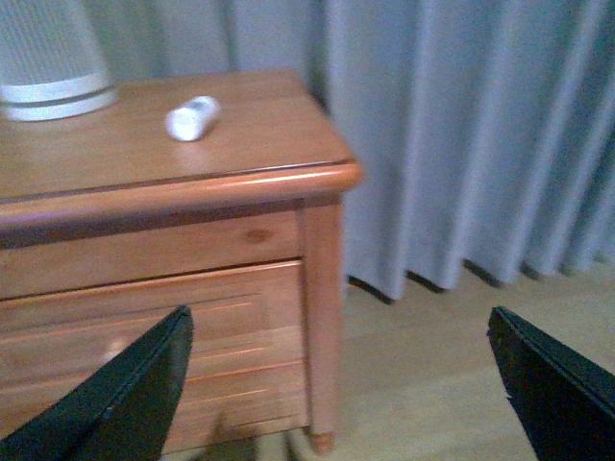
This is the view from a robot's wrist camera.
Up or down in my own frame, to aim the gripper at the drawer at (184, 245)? down
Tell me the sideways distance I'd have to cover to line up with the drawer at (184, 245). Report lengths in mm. 115 millimetres to the left
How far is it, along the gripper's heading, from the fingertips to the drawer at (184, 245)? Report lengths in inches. 8.1 inches
